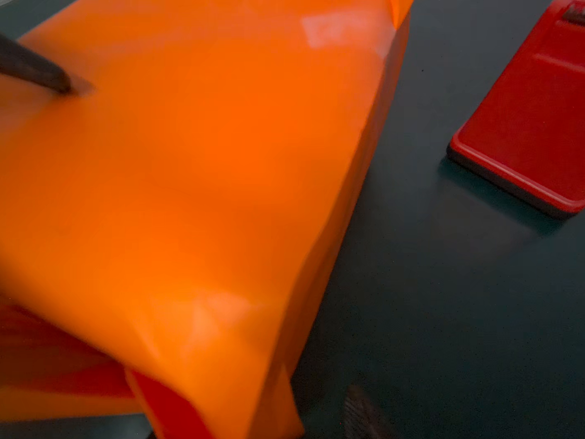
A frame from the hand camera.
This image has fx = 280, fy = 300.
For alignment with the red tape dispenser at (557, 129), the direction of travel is right.
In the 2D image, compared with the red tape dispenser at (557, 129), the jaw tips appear lower.
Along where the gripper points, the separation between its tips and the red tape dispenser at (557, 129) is 0.057m.
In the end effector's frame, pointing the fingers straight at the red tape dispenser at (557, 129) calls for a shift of 0.119m right and 0.074m up.
